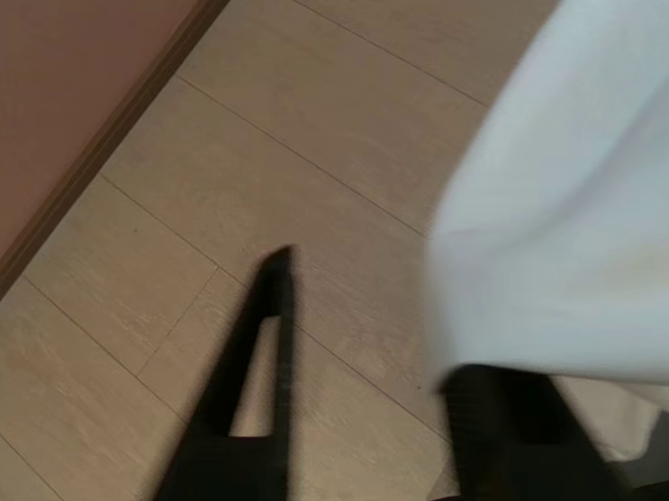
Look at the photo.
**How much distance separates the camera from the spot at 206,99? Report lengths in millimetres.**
906 mm.

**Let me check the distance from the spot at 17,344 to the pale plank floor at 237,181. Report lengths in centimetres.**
42.8 cm.

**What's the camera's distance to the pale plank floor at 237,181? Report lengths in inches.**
34.4 in.

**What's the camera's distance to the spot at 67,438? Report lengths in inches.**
32.8 in.

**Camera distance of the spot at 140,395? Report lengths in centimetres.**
82.5 cm.

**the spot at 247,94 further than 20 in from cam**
Yes.

